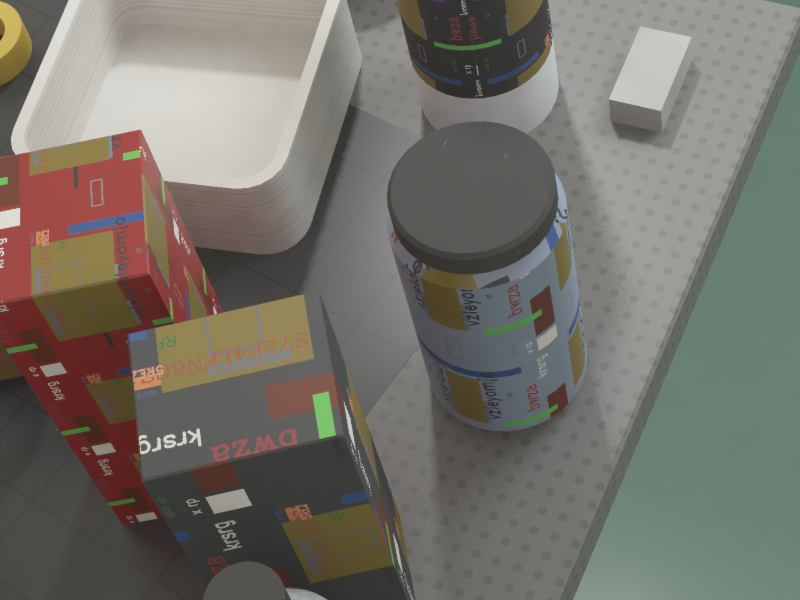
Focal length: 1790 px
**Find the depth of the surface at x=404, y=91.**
989 mm

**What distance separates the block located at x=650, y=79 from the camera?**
943 mm

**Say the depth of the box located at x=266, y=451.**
649 mm

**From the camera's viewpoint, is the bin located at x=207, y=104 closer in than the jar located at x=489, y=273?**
No

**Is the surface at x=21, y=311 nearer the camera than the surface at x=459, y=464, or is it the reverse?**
The surface at x=21, y=311

